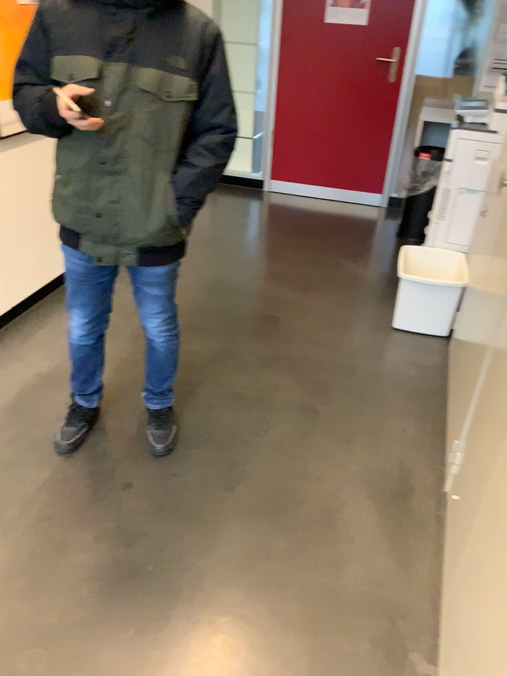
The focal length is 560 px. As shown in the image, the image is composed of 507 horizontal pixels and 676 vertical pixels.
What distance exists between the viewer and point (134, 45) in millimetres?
1405

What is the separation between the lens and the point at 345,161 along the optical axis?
176 inches

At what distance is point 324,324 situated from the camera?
289cm

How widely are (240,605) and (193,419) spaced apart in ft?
2.66

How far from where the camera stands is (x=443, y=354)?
106 inches

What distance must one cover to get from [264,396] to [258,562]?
2.67 feet

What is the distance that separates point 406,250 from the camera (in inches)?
119

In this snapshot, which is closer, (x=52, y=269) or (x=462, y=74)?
(x=52, y=269)

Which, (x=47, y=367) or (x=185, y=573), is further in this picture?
(x=47, y=367)

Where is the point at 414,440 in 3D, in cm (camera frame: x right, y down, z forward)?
(62, 42, 216)

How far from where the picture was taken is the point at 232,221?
4.11 metres

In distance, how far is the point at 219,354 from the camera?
262cm

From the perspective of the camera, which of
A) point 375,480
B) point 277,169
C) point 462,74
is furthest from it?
point 277,169

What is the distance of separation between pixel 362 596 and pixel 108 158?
139 cm

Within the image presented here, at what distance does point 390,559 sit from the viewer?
5.53ft

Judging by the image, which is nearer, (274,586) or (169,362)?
(274,586)

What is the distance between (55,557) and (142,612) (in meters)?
0.33

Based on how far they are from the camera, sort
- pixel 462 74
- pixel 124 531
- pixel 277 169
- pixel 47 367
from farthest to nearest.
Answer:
pixel 277 169 → pixel 462 74 → pixel 47 367 → pixel 124 531

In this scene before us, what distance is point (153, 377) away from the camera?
205cm

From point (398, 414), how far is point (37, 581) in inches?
57.0

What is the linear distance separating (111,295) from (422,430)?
161 cm

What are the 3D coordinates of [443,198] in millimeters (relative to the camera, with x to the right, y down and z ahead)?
(1043, -724, 3059)

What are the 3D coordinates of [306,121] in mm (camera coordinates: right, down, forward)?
(424, -1649, 4418)
